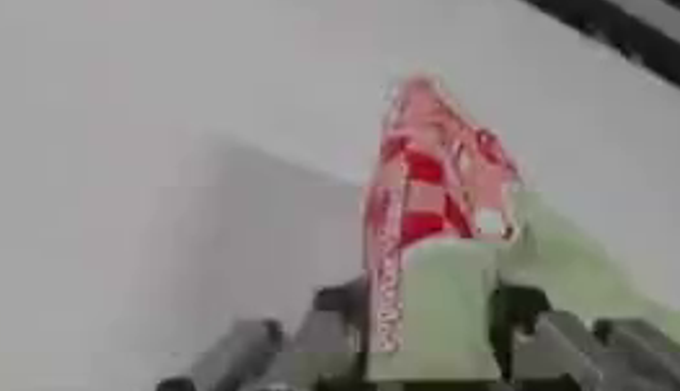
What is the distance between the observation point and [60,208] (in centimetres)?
21.8

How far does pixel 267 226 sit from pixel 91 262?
0.195ft

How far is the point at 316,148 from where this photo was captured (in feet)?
0.99

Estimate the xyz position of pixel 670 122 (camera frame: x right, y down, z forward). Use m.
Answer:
(0.221, -0.048, 0.557)

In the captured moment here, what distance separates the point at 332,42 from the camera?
38.1cm

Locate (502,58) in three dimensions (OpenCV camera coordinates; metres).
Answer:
(0.095, -0.080, 0.486)

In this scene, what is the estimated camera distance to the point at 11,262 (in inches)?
7.77

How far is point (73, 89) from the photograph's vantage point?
0.844ft

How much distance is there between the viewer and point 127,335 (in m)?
0.20

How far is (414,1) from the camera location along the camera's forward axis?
490 mm

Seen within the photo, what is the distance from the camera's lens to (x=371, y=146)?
323mm

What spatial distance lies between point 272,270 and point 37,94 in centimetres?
8.5

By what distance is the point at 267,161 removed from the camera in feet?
0.92

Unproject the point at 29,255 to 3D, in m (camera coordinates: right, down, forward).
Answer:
(-0.071, 0.013, 0.201)

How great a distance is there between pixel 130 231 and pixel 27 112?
0.159 ft
